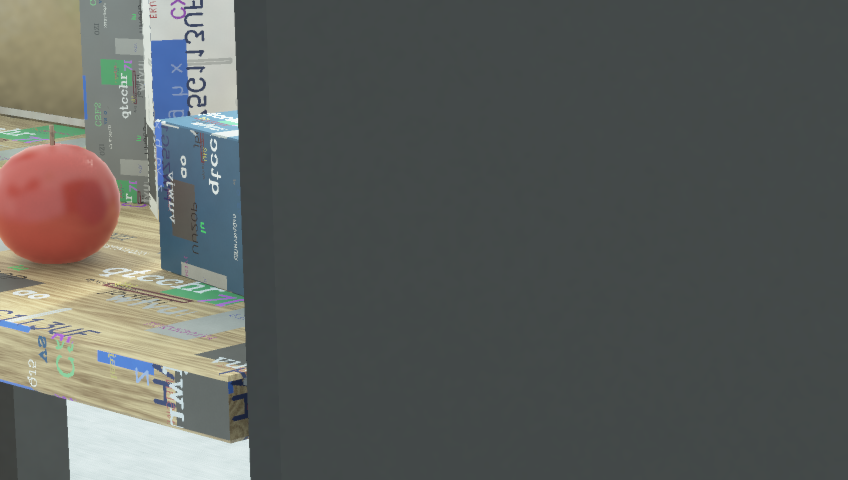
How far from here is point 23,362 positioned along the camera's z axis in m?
1.362

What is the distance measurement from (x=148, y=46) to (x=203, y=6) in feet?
0.126

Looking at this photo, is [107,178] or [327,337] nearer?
[327,337]

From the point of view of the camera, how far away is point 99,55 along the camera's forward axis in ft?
5.416

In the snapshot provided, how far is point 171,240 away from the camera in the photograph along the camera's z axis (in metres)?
1.464

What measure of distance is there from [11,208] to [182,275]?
93 mm

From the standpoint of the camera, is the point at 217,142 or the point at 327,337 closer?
the point at 327,337

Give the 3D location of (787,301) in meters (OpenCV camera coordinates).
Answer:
(0.179, 0.030, 1.447)

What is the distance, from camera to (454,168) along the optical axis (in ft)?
4.173

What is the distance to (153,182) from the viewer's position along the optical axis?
5.295 ft

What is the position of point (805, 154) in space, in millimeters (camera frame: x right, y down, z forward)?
(188, -42, 1442)

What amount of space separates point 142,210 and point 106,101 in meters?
0.067

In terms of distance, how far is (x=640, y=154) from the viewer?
4.449 ft

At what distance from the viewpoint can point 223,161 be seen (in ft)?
4.626

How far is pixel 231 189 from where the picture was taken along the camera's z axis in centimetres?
140.7

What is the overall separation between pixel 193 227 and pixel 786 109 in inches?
11.65

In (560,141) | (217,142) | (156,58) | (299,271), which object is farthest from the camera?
(156,58)

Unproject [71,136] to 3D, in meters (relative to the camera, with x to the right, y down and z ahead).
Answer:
(-0.228, -0.067, 1.898)

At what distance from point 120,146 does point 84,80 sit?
0.140 ft

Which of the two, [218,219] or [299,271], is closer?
[299,271]

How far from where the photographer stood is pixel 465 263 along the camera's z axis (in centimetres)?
128.4

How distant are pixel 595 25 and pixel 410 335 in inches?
6.74

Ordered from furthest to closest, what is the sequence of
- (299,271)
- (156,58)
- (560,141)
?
(156,58) > (560,141) > (299,271)
